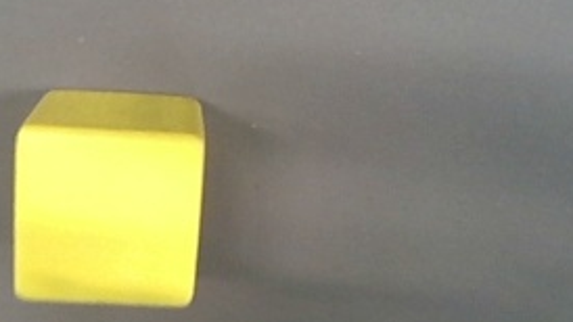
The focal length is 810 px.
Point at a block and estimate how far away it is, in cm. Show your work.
Location: (107, 199)
Edge pixels: (14, 193), (202, 202)
Size in the image = √((202 − 14)² + (202 − 193)²) = 188 px
Actual size ≈ 5.1 cm
Depth = focal length × actual size / size in the image = 810 × 5.1 / 188 = 22.0 cm
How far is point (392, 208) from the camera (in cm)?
27.2
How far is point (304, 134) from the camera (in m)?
0.27
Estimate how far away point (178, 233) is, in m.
0.22
